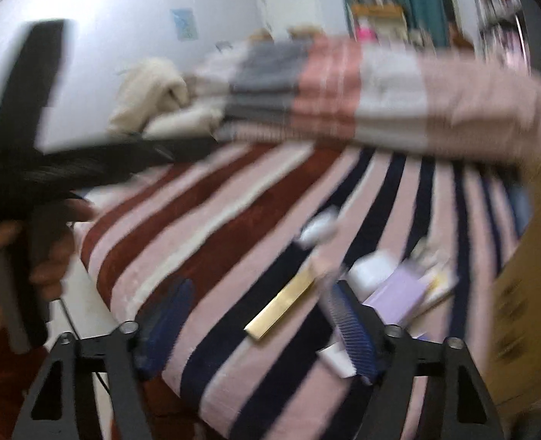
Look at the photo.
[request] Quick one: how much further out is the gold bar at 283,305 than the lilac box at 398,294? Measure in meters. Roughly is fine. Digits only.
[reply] 0.05
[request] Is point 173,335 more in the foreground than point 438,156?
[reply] yep
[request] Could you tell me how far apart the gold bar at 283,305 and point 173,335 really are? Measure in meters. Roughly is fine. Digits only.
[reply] 0.16
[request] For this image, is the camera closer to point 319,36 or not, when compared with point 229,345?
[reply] nope
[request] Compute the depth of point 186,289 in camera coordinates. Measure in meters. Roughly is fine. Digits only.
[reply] 0.10
